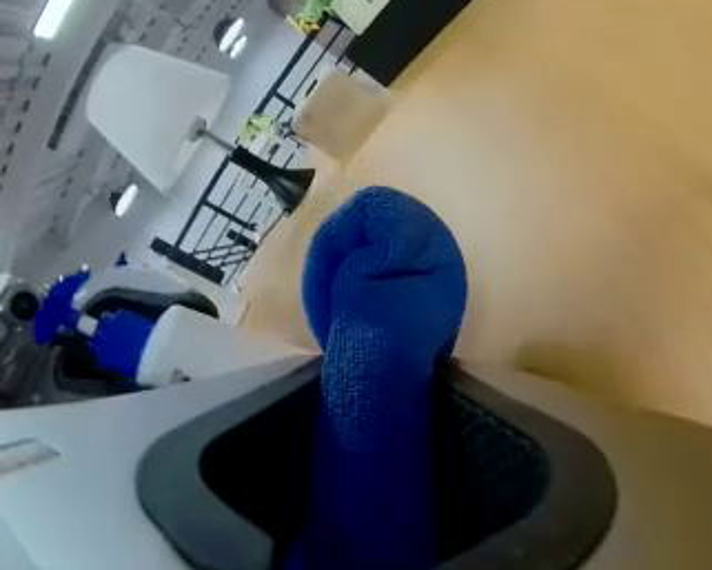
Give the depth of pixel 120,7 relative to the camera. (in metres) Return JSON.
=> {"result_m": 2.229}
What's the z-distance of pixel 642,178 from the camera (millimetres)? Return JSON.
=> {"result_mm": 101}
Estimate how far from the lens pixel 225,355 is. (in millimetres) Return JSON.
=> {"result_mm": 150}
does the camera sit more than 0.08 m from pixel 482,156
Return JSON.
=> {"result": true}
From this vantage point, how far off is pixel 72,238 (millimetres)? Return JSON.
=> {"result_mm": 4088}
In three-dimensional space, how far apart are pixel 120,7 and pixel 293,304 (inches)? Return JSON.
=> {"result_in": 156.2}
